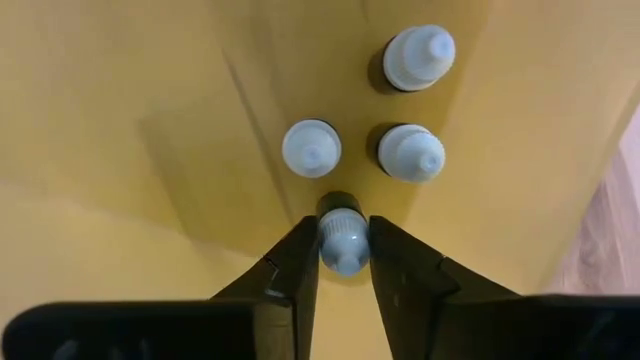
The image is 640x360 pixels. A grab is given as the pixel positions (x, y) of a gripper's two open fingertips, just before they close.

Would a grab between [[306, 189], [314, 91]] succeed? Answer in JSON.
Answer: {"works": true}

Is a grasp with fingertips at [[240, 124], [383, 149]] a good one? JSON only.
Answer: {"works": false, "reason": "blocked"}

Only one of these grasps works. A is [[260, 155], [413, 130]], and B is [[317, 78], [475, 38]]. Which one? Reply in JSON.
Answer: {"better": "B", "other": "slips"}

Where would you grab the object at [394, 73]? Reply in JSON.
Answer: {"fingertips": [[309, 77], [487, 61]]}

